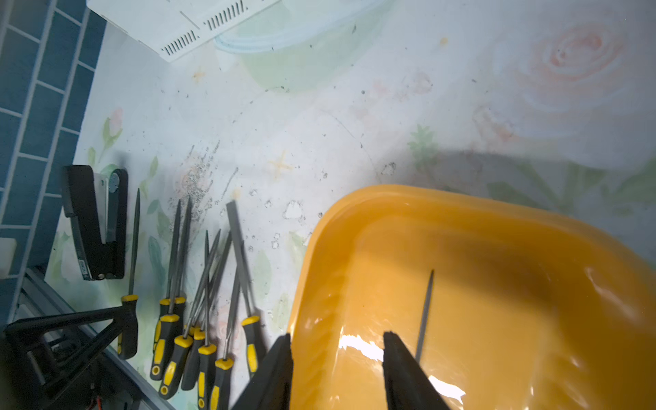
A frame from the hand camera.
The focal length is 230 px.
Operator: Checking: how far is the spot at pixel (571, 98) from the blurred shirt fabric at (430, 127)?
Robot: no blurred shirt fabric in this image
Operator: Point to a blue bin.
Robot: not in view
